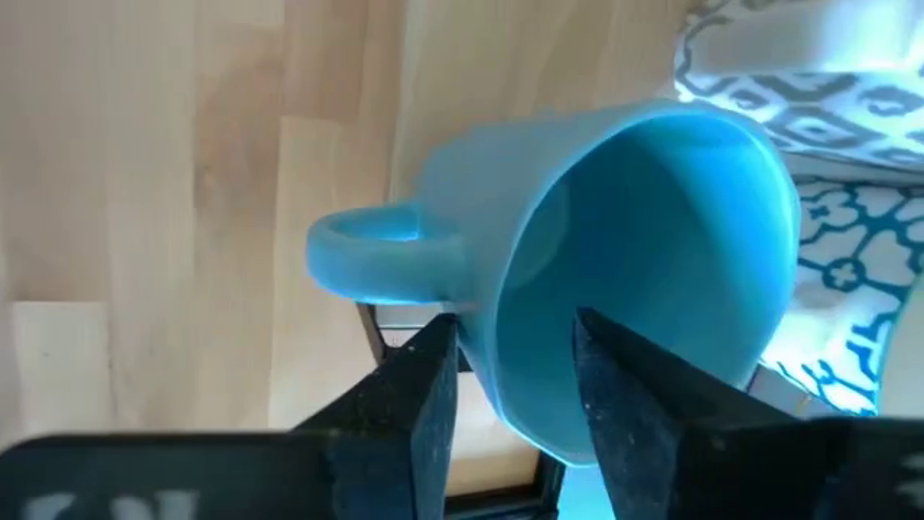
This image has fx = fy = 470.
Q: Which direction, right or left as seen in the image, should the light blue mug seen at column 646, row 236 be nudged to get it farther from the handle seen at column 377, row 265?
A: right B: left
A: A
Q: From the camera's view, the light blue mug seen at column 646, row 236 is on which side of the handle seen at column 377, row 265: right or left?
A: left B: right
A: B
